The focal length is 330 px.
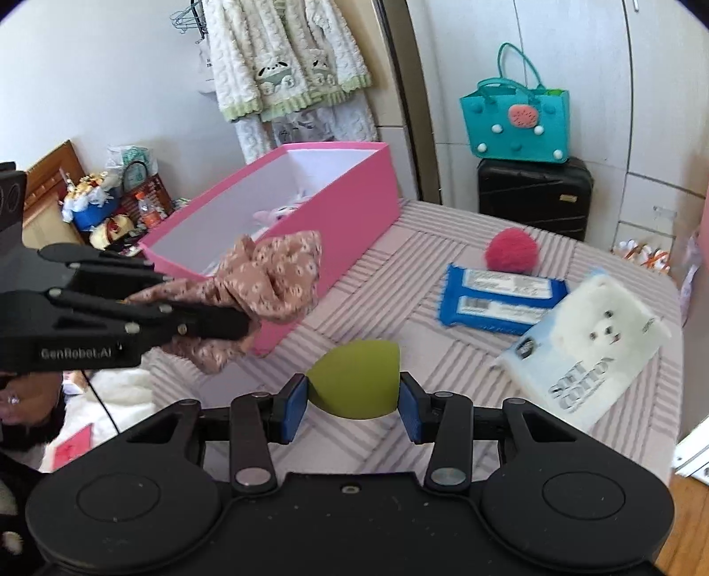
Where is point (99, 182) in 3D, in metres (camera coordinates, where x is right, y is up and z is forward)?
(-0.969, 0.485, 0.940)

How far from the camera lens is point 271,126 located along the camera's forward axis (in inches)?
41.69

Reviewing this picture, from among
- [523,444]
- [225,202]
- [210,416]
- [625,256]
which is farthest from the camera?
[625,256]

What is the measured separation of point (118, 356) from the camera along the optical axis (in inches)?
4.63

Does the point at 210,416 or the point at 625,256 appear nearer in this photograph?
the point at 210,416

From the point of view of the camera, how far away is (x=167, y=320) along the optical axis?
0.144 metres

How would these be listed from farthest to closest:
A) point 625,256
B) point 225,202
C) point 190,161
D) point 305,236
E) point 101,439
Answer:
point 190,161, point 625,256, point 101,439, point 225,202, point 305,236

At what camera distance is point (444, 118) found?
99.0cm

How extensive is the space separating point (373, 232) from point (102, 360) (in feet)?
1.168

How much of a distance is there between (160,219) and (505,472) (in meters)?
1.355

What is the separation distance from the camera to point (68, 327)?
105mm

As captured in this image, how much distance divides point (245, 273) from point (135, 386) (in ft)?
2.345

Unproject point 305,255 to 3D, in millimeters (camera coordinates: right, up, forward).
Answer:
(-22, 27, 166)

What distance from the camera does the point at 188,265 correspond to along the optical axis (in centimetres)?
43.1

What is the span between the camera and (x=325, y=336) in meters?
0.330

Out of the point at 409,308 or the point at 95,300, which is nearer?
the point at 95,300

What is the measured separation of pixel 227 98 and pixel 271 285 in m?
1.001

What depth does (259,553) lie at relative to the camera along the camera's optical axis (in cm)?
3.9

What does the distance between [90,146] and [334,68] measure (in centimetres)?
108.6

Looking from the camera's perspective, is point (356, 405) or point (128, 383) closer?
point (356, 405)

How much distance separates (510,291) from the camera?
0.974ft

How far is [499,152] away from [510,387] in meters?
0.826

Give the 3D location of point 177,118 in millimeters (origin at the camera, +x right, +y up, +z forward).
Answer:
(-821, 902, 1233)
